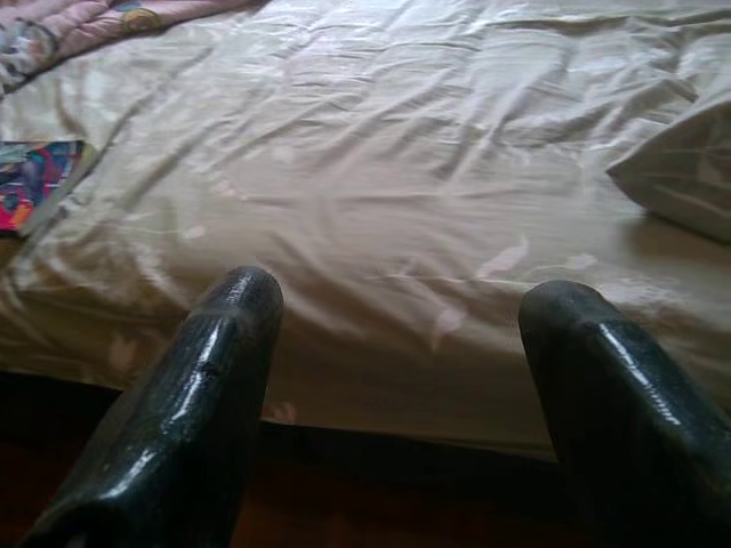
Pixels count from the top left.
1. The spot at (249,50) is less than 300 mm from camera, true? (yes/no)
no
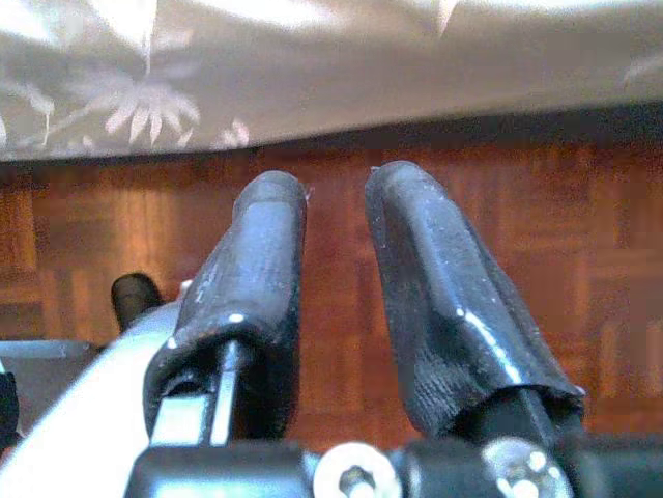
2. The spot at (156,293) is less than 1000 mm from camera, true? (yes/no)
yes
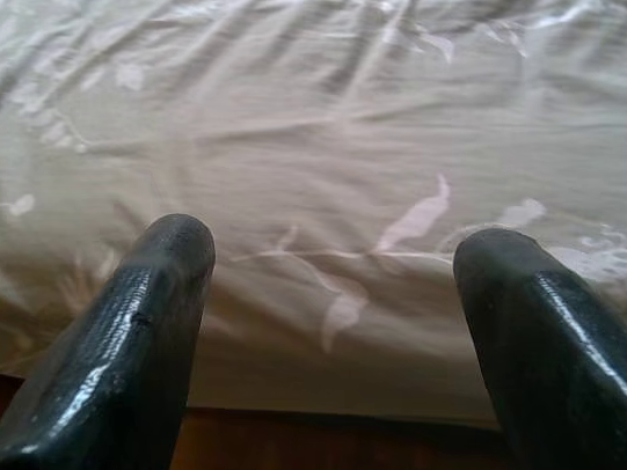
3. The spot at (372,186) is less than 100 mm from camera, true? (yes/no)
no
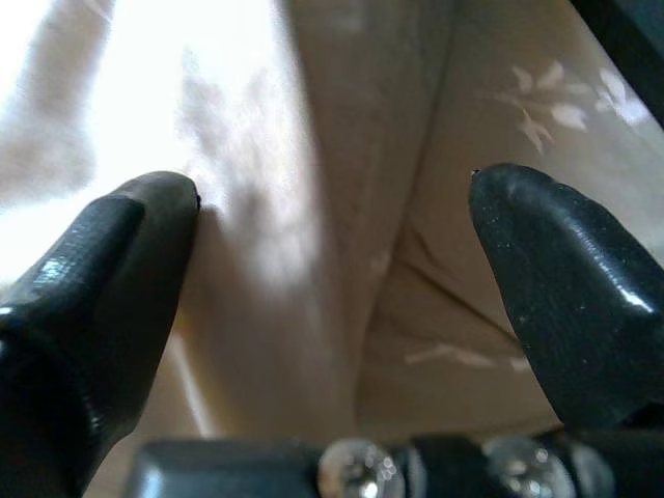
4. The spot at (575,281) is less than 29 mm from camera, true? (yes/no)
no
